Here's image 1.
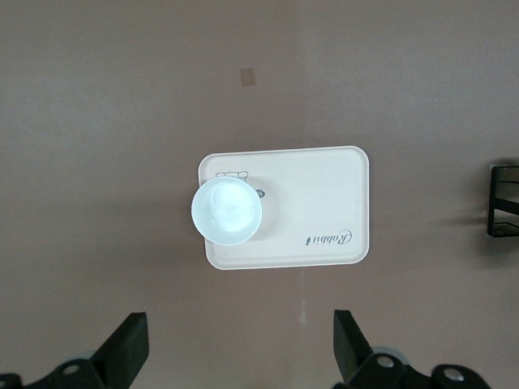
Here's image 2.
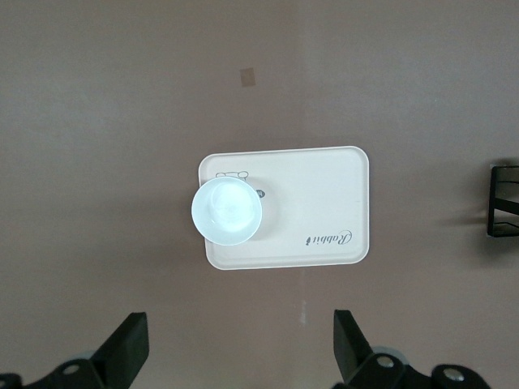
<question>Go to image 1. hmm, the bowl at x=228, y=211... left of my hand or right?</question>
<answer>left</answer>
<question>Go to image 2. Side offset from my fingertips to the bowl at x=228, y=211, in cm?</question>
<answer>left 5.2</answer>
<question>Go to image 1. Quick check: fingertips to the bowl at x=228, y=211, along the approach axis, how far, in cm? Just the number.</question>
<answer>40.8</answer>
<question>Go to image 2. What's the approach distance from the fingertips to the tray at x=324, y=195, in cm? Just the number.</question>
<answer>41.8</answer>
